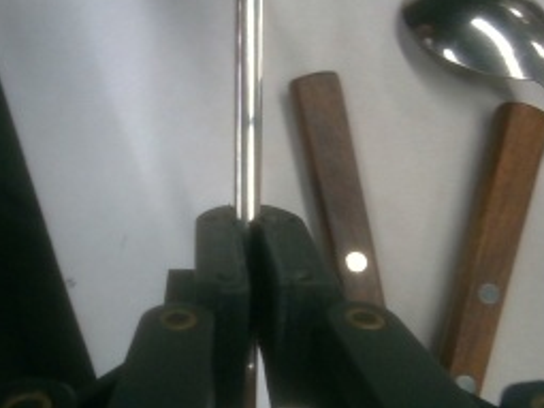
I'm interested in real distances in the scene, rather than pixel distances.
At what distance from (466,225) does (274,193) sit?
2.47 inches

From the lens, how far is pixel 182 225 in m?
0.150

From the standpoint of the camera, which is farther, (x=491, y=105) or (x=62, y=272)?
(x=491, y=105)

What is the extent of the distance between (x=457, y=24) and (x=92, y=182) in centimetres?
13.1

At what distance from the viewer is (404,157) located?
0.530ft

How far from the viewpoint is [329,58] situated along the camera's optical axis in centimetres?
16.4

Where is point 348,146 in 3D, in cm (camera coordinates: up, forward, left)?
(1.8, 15.0, -2.3)

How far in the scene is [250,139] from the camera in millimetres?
95

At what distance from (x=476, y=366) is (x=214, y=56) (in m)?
0.127

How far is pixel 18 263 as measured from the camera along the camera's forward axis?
0.183m

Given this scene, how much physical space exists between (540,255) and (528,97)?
0.173 ft

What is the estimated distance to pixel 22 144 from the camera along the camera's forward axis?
0.487 feet

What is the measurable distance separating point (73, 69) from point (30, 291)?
0.302ft

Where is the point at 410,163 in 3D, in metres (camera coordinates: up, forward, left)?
(0.013, 0.161, -0.045)

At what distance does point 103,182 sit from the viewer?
0.149 m

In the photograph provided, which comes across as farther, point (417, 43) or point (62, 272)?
point (417, 43)

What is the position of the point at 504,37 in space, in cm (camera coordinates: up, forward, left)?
(5.3, 16.1, -7.3)

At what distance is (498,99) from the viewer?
0.168 m

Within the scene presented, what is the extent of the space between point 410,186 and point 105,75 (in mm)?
109

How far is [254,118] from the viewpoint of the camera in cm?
9.5
